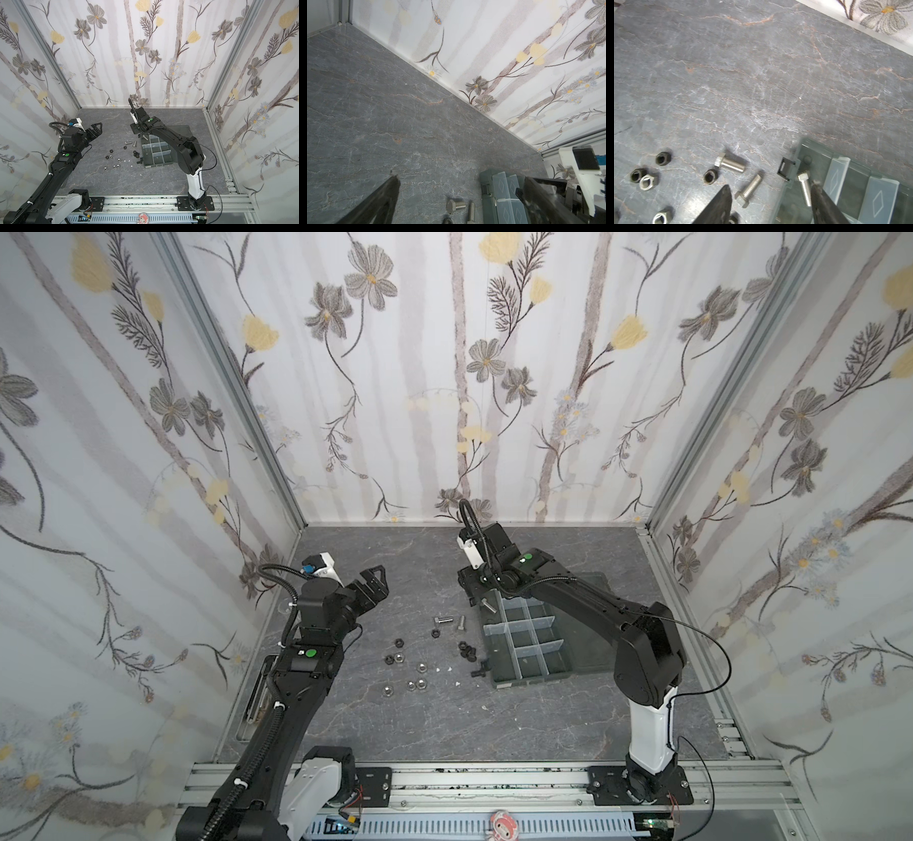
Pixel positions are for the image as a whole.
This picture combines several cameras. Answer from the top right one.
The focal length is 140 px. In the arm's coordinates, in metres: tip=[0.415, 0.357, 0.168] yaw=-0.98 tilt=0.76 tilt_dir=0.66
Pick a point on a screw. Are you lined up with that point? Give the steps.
Screw: pixel (805, 189)
Going straight down, the gripper lands at: (774, 174)
Gap right in the picture ≈ 0.048 m
Gap up in the picture ≈ -0.018 m
Picture right, in the arm's axes = (cos(yaw), sin(yaw)) = (cos(-0.98), sin(-0.98)) = (0.557, -0.830)
Picture up, in the arm's axes = (-sin(yaw), cos(yaw)) = (0.830, 0.557)
Move = gap right · picture right + gap up · picture up = 0.048 · (0.557, -0.830) + (-0.018) · (0.830, 0.557) = (0.012, -0.050) m
New position = tip + move = (0.415, 0.357) + (0.012, -0.050) = (0.427, 0.307) m
Length of the move = √(0.012² + (-0.050)²) = 0.051 m
Lined up (within 0.02 m)? 0.051 ≥ 0.02, so no
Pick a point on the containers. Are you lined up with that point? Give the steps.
Containers: pixel (839, 176)
Going straight down, the gripper lands at: (774, 174)
Gap right in the picture ≈ 0.088 m
Gap up in the picture ≈ 0.004 m
Picture right, in the arm's axes = (cos(yaw), sin(yaw)) = (cos(-0.98), sin(-0.98)) = (0.557, -0.830)
Picture up, in the arm's axes = (-sin(yaw), cos(yaw)) = (0.830, 0.557)
Move = gap right · picture right + gap up · picture up = 0.088 · (0.557, -0.830) + 0.004 · (0.830, 0.557) = (0.052, -0.071) m
New position = tip + move = (0.415, 0.357) + (0.052, -0.071) = (0.467, 0.286) m
Length of the move = √(0.052² + (-0.071)²) = 0.088 m
Lined up (within 0.02 m)? 0.088 ≥ 0.02, so no
